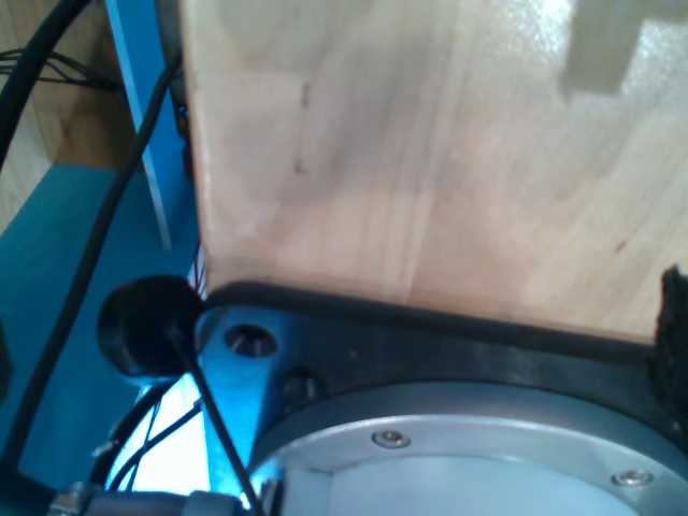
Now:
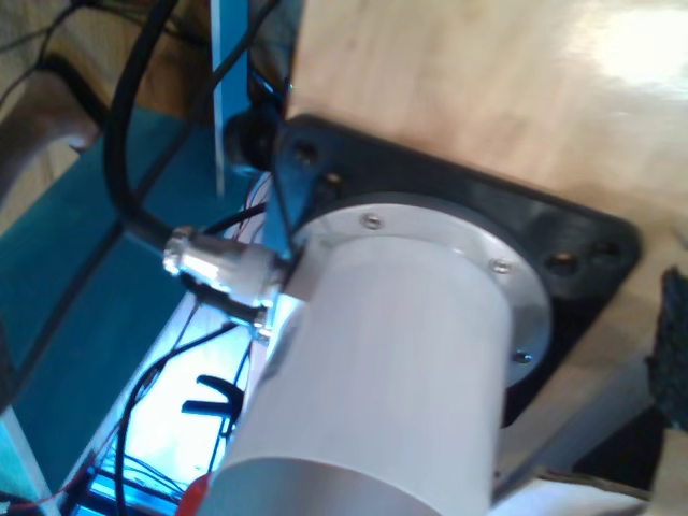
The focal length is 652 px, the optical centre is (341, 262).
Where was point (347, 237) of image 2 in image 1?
[352, 460]
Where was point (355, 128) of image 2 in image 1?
[331, 292]
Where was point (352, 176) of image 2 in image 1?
[340, 367]
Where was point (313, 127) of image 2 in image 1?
[256, 304]
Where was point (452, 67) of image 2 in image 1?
[507, 177]
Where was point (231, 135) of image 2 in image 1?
[112, 333]
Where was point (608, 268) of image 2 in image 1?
out of view
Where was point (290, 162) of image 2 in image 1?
[226, 359]
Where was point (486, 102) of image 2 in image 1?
[579, 228]
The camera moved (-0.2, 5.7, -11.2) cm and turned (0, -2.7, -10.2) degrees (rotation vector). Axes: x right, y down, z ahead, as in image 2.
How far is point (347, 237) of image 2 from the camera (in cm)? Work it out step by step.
Match in image 1: (352, 460)
Lens distortion: small
Without the rotation = (352, 460) rotated by (0, 2.7, 10.2) degrees = (347, 462)
Parallax in y = 462 - 237 = 225 px
Pixels from centre = 462 - 262 = 200 px
Depth = (focal length × move down - pixels from centre × move ahead) / parallax = (652 × 5.7 - 200 × (-11.2)) / 225 = (3716.4 - (-2240)) / 225 = 5956.4 / 225 = 26.5 cm
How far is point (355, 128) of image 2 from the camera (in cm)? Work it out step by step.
Match in image 1: (331, 292)
Lens distortion: small
Without the rotation = (331, 292) rotated by (0, 2.7, 10.2) degrees = (356, 292)
Parallax in y = 292 - 128 = 164 px
Pixels from centre = 292 - 262 = 30 px
Depth = (focal length × move down - pixels from centre × move ahead) / parallax = (652 × 5.7 - 30 × (-11.2)) / 164 = (3716.4 - (-336)) / 164 = 4052.4 / 164 = 24.7 cm
